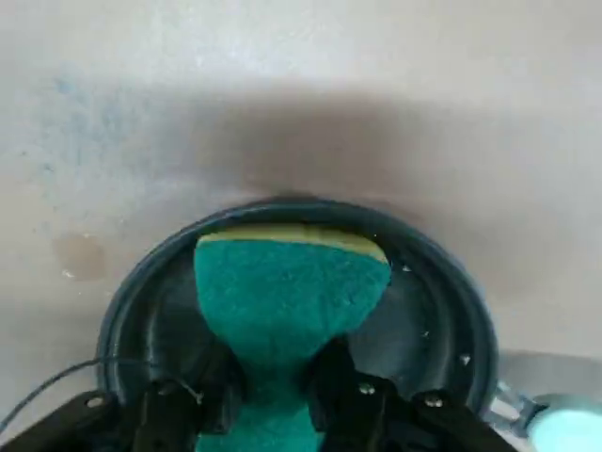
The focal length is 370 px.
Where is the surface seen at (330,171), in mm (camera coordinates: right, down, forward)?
(11, -23, 146)

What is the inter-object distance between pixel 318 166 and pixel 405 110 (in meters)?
0.039

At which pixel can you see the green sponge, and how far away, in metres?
(290, 301), 0.122 metres

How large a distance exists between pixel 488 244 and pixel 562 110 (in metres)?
0.059

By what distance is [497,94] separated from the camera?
5.39 inches

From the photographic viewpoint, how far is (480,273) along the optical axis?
16.4 centimetres

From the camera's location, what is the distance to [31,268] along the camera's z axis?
0.515 feet

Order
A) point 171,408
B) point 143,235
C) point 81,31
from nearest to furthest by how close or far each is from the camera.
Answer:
point 171,408
point 81,31
point 143,235

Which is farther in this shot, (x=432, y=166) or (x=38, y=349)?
(x=38, y=349)

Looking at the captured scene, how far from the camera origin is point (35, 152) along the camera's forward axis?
0.140 meters

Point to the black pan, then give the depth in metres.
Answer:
(433, 325), 0.167 metres

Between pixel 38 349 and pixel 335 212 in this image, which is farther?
pixel 38 349

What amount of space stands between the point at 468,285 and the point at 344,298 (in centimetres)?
5.0

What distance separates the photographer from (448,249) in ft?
0.523

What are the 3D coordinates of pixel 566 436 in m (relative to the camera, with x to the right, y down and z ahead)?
(0.105, 0.083, 0.145)

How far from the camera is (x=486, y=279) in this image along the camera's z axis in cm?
16.5

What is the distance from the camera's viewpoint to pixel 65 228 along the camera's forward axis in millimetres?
151

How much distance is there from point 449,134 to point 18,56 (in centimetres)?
16.0

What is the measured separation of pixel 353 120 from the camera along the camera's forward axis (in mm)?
139
